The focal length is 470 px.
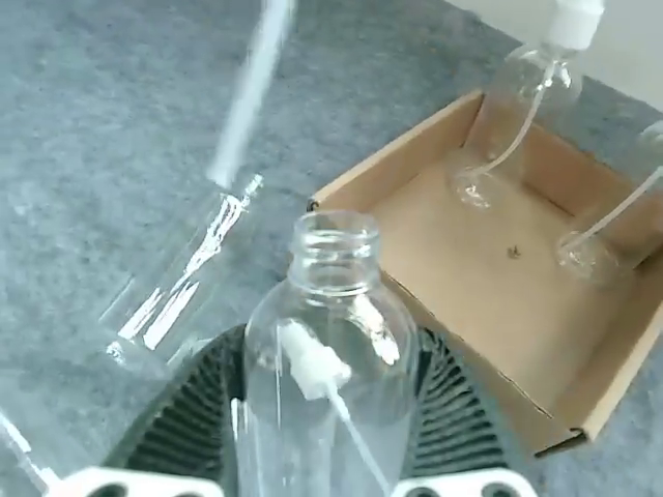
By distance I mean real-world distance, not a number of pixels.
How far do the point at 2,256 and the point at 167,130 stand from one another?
116 millimetres

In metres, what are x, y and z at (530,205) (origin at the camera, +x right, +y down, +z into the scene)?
(0.119, -0.028, 0.296)

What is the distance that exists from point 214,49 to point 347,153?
13.9 cm

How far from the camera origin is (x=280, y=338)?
11.3 centimetres

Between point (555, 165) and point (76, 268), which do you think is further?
point (555, 165)

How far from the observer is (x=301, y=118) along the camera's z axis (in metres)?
0.317

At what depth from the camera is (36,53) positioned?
0.321 m

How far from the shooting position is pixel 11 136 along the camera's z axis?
27.4cm

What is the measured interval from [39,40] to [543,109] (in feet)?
1.107

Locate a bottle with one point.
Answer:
(335, 250)

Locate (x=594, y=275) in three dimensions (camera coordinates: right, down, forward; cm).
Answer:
(14.5, 1.5, 27.0)

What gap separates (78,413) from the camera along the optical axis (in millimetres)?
192

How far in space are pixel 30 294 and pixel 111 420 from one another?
76mm

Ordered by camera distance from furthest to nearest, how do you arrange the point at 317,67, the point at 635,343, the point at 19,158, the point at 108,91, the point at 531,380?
the point at 317,67, the point at 108,91, the point at 19,158, the point at 531,380, the point at 635,343

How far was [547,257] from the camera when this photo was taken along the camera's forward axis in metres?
0.274

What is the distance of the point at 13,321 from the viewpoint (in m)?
0.210

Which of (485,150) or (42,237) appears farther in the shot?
(485,150)

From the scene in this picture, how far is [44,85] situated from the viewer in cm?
30.3
